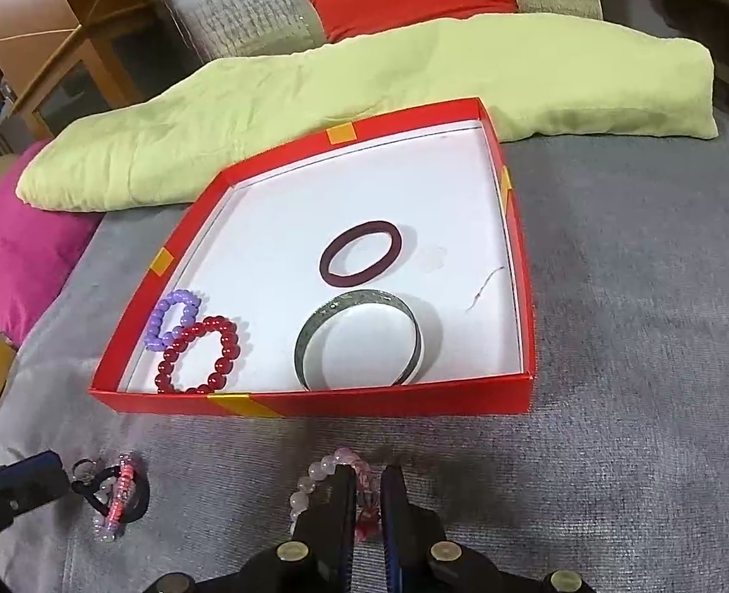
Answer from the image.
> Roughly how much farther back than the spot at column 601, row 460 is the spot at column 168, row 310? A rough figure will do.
about 0.16 m
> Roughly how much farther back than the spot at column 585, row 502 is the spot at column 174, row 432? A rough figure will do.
about 0.09 m
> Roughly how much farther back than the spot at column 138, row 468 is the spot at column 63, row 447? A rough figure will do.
about 0.04 m
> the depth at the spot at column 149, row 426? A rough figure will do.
about 0.20 m
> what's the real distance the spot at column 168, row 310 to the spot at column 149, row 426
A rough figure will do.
about 0.10 m
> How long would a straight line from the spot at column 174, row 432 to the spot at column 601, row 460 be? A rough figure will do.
about 0.21 m
